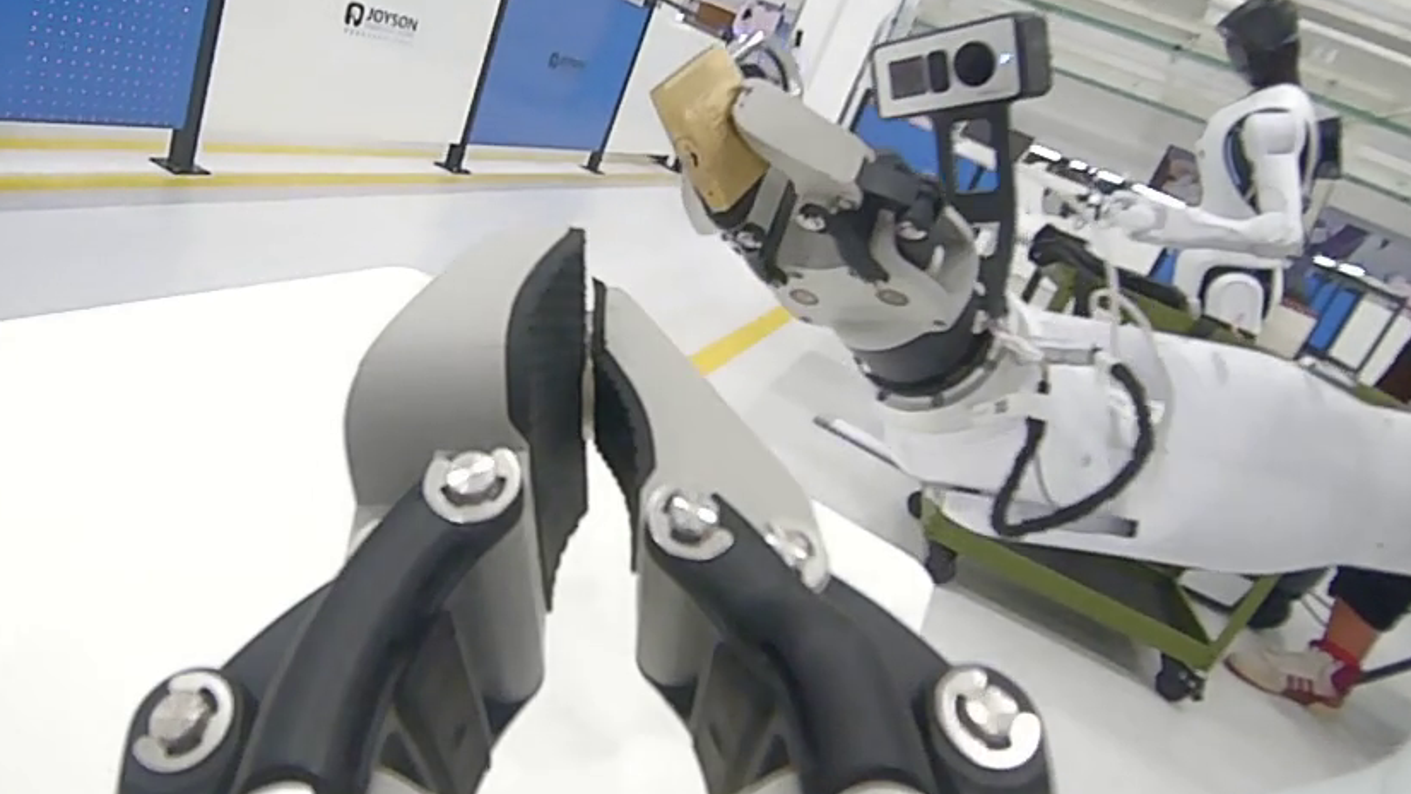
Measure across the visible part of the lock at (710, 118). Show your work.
Real size ≈ 4.5 cm
Edge pixels: (685, 66), (747, 193)
Size in the image = √((747 - 685)² + (193 - 66)²) = 141 px
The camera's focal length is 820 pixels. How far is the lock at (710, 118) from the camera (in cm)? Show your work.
Depth = focal length × real size / size in the image = 820 × 4.5 / 141 = 26.2 cm
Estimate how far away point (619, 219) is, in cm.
392.0
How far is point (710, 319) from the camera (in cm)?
311.0
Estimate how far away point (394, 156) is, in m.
3.490
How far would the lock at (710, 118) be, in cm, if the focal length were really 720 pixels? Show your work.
Depth = focal length × real size / size in the image = 720 × 4.5 / 141 = 23.0 cm
